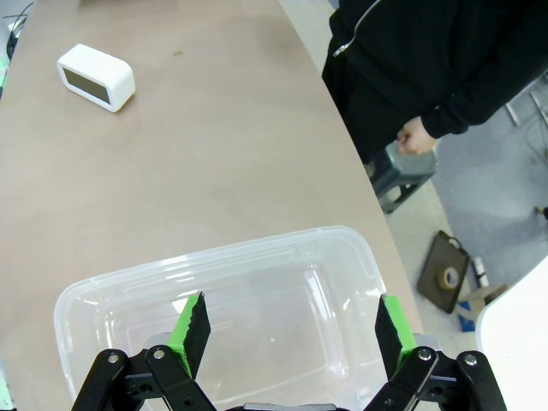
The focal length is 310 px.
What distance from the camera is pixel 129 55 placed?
459mm

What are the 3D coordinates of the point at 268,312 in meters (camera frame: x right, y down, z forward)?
(-0.008, 0.126, 0.372)

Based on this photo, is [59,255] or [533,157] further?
[533,157]

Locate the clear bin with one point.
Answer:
[215,248]

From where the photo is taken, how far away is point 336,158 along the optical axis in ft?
1.543

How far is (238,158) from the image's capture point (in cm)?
43.4

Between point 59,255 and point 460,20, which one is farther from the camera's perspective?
point 460,20

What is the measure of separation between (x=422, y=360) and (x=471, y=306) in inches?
64.35

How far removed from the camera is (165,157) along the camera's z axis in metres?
0.411

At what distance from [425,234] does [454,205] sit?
36.2 centimetres

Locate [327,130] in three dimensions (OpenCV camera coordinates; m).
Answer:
(0.085, -0.131, 0.485)

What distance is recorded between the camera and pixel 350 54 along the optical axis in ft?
1.885

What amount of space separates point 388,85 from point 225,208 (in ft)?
1.337

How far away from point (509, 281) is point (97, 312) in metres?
2.253

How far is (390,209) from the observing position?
145.4cm

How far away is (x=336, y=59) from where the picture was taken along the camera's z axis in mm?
633

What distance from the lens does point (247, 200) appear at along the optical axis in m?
0.416

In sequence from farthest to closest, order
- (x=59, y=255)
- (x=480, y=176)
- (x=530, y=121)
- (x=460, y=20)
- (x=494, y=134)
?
(x=530, y=121)
(x=494, y=134)
(x=480, y=176)
(x=460, y=20)
(x=59, y=255)
